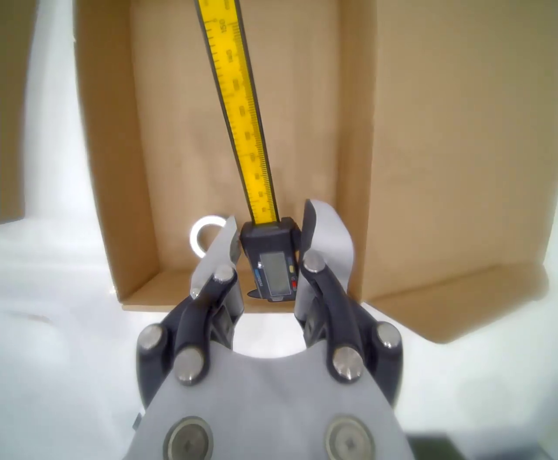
If I'm looking through this camera, how far away is the spot at pixel 328,320? Roughly is fine. Reply in plain English. Answer: Close to 7 centimeters.
Which is more close to camera, the spot at pixel 457,359 or the spot at pixel 423,54? Reply in plain English. Answer: The nearer one is the spot at pixel 423,54.
What's the depth to the spot at pixel 414,213? Roughly is fine. Reply in plain English. Answer: 16 centimeters, roughly.
Determine whether the spot at pixel 464,293 is positioned at a distance of less than 28 centimeters from the camera. Reply YES or NO. Answer: YES
What distance is there between the spot at pixel 233,192 and the spot at pixel 457,359? Roughly is fine. Reply in plain English. Answer: Around 36 centimeters.
Depth to the spot at pixel 55,344, please. Roughly is fine. Reply in plain English. Answer: Estimated at 27 centimeters.
distance from camera to the spot at pixel 233,192? Roughly is fine. Reply in plain English. Answer: Depth: 22 centimeters.
